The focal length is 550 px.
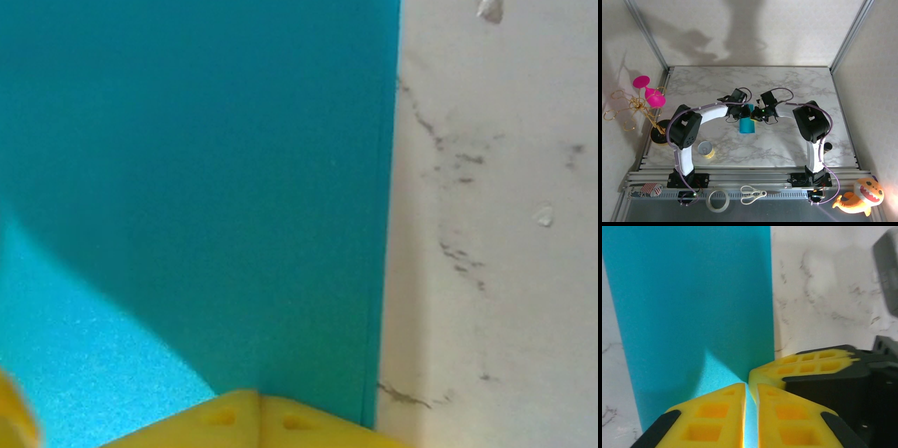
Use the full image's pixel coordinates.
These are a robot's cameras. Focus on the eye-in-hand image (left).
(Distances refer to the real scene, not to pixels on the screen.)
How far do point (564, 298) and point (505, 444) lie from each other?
0.02 meters

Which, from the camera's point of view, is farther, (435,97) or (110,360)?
(110,360)

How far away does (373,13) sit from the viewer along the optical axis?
0.06m

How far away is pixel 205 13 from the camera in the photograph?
80 millimetres

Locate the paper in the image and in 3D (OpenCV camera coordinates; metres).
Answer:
(148, 92), at (-0.026, -0.023, 0.091)

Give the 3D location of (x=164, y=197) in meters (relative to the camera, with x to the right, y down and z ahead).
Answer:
(-0.024, -0.005, 0.096)

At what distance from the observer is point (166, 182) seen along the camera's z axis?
94 millimetres

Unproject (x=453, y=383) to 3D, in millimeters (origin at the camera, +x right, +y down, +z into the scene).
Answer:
(19, 20, 70)

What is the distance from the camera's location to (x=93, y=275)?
11.7 cm

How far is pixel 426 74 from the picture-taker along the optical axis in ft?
0.20

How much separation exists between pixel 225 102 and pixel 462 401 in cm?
5.2

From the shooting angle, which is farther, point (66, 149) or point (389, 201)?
point (66, 149)

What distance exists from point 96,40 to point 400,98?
0.06m

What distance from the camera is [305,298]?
3.21 inches

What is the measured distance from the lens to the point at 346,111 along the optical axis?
7.0 cm

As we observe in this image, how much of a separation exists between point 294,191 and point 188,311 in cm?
3.5

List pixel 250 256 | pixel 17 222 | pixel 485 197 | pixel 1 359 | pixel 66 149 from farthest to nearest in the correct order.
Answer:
pixel 1 359
pixel 17 222
pixel 66 149
pixel 250 256
pixel 485 197

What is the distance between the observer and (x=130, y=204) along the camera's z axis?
4.02 inches
